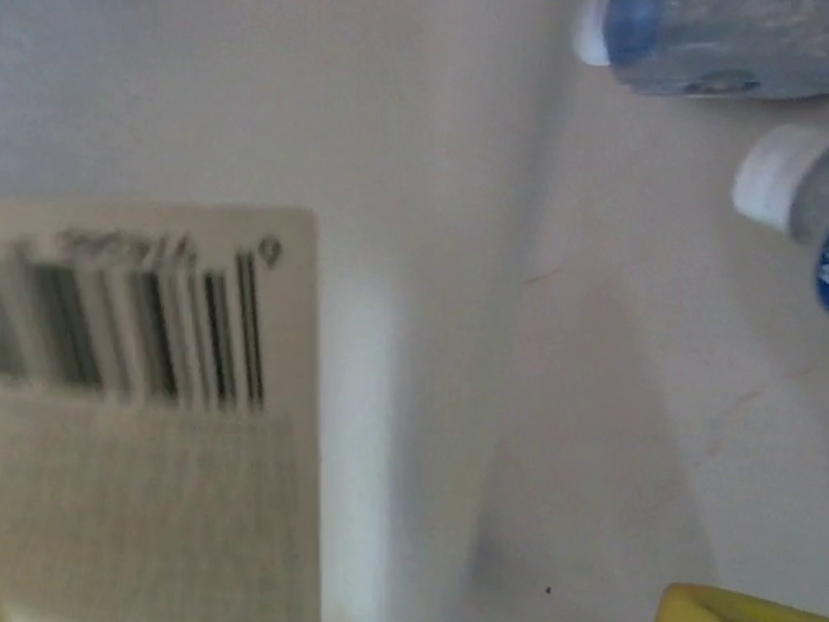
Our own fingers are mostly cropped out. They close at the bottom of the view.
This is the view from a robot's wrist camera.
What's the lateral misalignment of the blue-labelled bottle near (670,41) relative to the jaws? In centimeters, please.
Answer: right 11.9
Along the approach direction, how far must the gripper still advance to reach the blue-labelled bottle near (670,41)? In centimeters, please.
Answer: 18.9
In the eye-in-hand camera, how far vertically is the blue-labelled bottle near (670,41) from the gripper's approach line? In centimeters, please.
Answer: up 7.8
